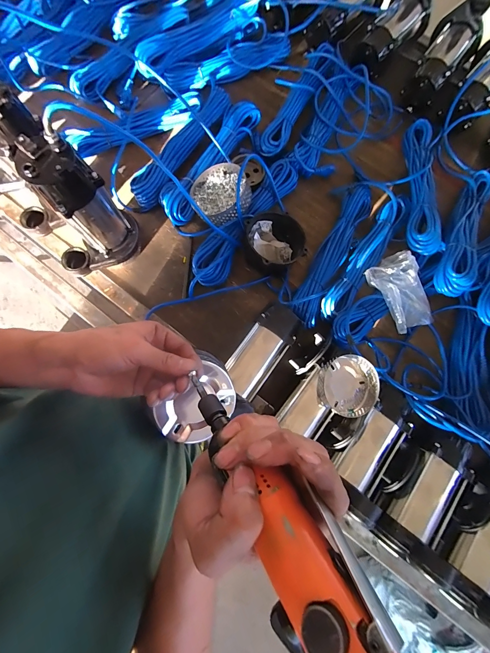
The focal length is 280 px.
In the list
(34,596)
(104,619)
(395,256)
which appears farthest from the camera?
(395,256)

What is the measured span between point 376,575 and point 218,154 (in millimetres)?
1670

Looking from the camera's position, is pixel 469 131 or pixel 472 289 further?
pixel 469 131

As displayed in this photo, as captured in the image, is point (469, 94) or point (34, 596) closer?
point (34, 596)

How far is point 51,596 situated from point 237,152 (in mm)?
806

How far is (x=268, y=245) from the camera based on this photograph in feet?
2.115

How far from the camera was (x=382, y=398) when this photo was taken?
0.545 meters

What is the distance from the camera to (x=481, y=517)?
1.595 feet

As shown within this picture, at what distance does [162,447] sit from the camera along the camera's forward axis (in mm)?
365

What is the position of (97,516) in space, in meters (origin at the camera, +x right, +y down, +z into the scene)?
(-0.126, 0.162, 0.243)

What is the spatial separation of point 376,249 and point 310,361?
0.314 m

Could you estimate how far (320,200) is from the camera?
720 mm

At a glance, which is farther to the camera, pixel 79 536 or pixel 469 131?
pixel 469 131

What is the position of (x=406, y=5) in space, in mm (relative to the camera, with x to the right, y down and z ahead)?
(428, -849, 750)

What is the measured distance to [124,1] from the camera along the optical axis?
0.783m

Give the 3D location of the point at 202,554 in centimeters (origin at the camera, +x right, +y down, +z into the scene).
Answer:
(-2.3, 12.2, 15.2)

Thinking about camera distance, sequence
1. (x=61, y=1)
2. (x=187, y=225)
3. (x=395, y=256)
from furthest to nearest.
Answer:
(x=61, y=1) → (x=187, y=225) → (x=395, y=256)

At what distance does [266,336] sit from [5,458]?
413 mm

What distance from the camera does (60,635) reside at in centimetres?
18.4

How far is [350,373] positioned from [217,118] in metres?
0.700

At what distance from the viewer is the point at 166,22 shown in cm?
74.6

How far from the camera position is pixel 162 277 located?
65.8cm

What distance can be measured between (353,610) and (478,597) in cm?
53.6
